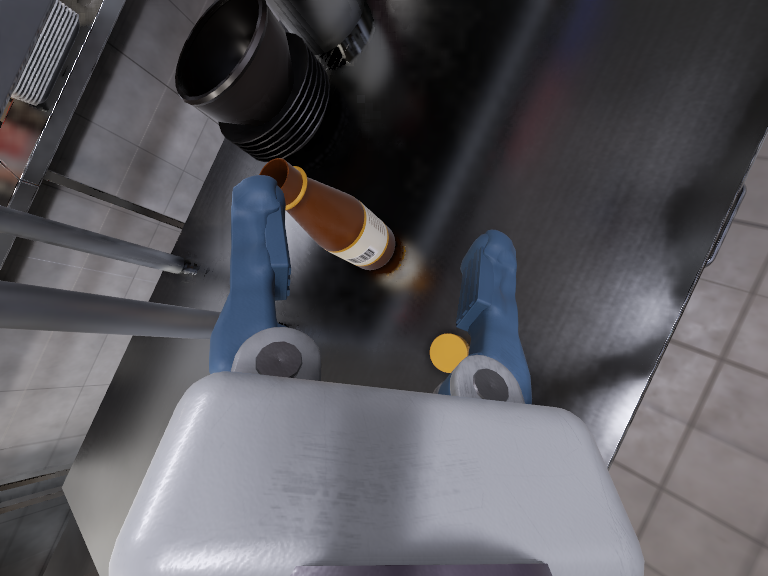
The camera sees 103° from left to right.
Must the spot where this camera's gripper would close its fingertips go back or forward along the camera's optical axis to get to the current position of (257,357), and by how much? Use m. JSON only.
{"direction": "back", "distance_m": 0.058}

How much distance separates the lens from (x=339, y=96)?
1.507ft

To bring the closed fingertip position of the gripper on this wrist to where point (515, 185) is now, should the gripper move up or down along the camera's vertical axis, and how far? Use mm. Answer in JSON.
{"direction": "up", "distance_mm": 83}

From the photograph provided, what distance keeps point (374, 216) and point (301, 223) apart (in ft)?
0.28

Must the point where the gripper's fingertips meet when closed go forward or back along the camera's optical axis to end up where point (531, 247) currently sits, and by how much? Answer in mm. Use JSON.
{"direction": "forward", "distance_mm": 178}

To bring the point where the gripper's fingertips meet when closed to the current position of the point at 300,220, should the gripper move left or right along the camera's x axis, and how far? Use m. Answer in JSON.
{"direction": "left", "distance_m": 0.071}

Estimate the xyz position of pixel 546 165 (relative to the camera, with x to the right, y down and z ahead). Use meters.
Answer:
(0.165, -0.124, 0.308)

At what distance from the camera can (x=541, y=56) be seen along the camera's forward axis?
0.33 meters

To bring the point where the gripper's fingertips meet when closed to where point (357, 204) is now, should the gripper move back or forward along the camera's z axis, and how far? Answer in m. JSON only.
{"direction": "forward", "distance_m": 0.171}

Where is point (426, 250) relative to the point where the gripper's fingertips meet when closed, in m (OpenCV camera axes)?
(0.049, -0.019, 0.226)

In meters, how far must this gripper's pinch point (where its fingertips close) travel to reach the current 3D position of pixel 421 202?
0.26

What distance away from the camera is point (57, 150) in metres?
1.17

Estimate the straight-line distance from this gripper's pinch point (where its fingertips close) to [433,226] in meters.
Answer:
0.24

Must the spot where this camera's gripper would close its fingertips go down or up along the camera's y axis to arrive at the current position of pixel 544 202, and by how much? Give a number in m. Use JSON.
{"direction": "up", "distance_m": 0.061}

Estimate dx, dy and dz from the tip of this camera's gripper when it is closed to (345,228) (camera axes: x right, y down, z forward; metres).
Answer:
(-0.035, -0.031, 0.159)

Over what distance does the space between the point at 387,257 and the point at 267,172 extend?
0.522 ft

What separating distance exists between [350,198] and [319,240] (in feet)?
0.16

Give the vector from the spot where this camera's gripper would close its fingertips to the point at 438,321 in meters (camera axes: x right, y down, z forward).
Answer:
(0.059, 0.060, 0.204)

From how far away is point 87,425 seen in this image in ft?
5.33

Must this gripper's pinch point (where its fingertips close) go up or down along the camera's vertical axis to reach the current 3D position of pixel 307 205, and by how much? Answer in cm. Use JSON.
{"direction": "up", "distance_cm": 4.3}
